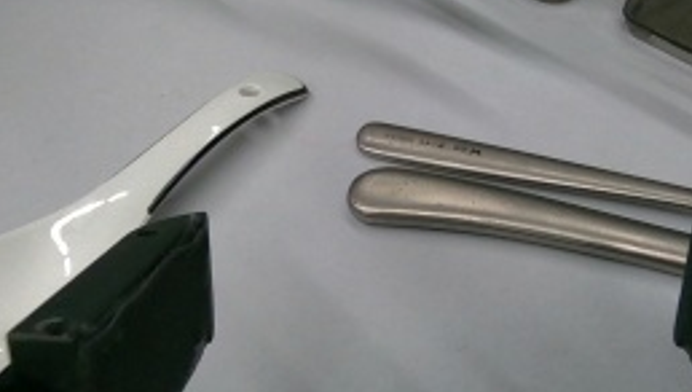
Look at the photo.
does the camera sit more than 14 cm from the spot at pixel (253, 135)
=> Yes
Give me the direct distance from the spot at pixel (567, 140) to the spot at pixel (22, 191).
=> Approximately 16.4 cm
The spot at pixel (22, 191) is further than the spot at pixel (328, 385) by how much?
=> Approximately 4.8 cm
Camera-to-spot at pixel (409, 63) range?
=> Approximately 20.0 cm
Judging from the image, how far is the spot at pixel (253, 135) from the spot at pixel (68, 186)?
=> Approximately 5.7 cm
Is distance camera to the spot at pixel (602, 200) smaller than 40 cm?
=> Yes
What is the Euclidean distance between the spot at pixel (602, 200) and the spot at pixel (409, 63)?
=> Approximately 8.1 cm
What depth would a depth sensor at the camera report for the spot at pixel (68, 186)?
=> Approximately 17.9 cm
